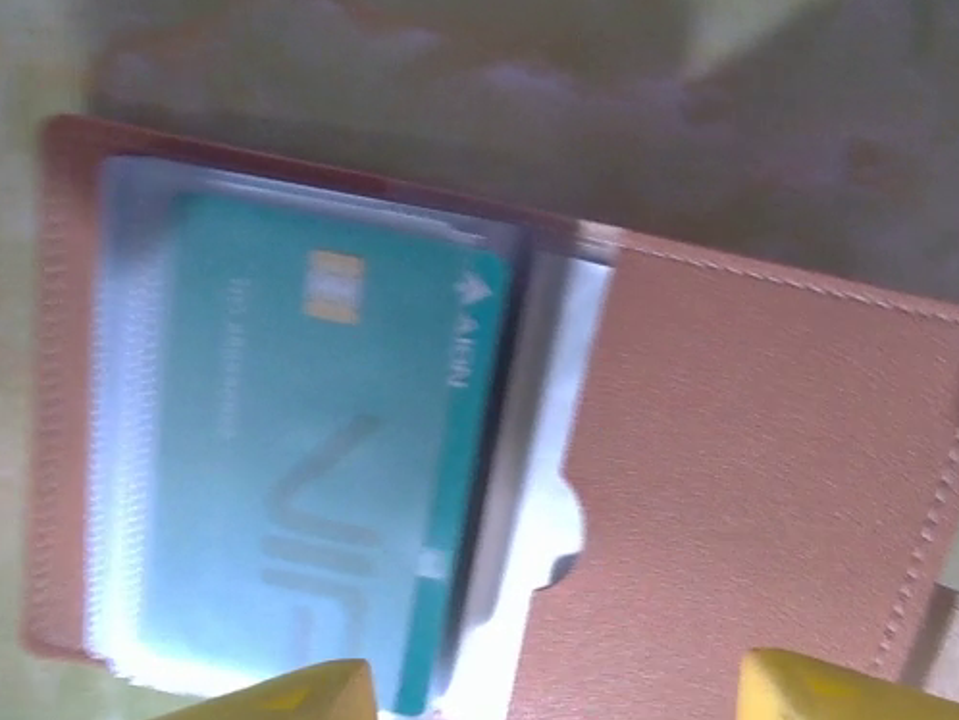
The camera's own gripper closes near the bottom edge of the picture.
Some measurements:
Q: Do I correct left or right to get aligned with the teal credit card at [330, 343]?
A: left
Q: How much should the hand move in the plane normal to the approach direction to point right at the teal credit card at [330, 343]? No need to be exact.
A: 4 centimetres to the left, 3 centimetres up
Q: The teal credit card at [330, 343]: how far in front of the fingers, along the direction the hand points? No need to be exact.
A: 5 centimetres
